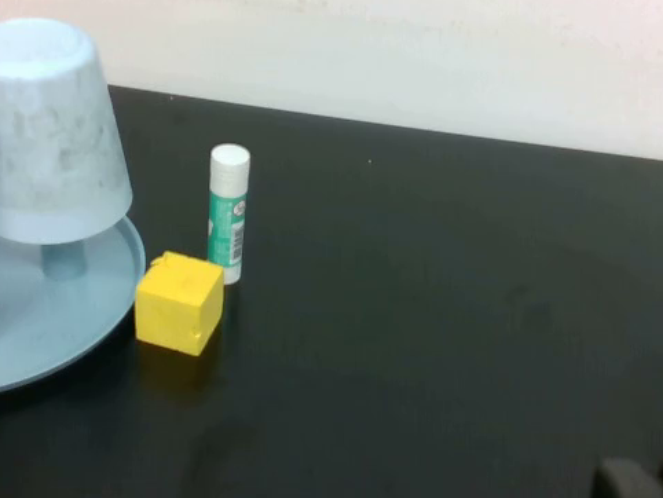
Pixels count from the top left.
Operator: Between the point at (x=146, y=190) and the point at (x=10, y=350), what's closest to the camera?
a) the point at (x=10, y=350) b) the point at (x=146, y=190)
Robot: a
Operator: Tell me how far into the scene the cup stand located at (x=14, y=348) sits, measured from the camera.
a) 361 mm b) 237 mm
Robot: a
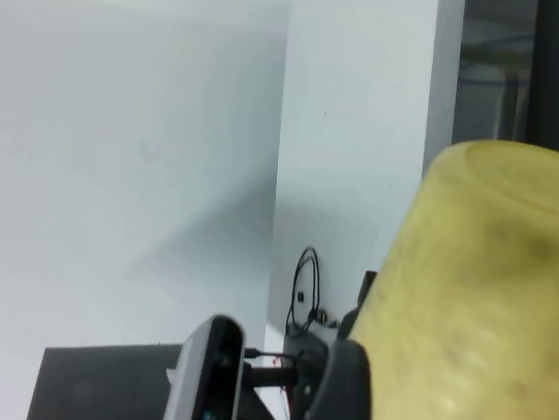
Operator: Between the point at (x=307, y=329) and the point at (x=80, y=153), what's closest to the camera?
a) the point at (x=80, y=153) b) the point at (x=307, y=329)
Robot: b
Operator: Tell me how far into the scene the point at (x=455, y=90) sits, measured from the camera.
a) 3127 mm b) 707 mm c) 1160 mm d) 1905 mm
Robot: b
